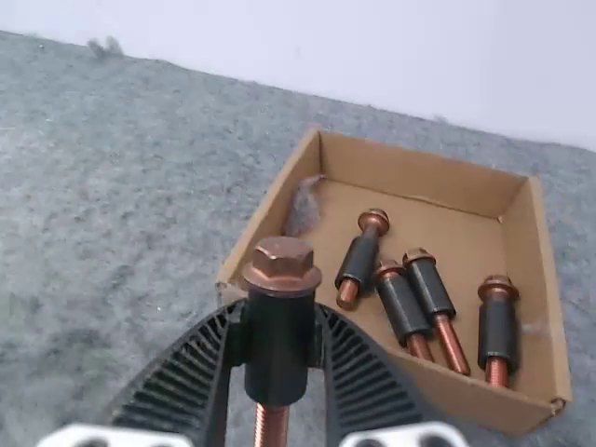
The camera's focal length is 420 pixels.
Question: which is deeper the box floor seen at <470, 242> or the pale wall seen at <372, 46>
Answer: pale wall

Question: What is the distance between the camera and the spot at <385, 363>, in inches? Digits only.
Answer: 3.8

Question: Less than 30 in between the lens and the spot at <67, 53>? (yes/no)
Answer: Yes

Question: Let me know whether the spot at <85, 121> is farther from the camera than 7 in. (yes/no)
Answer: Yes

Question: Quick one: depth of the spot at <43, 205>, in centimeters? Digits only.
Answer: 31.0

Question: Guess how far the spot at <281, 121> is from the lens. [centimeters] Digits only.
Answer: 39.9

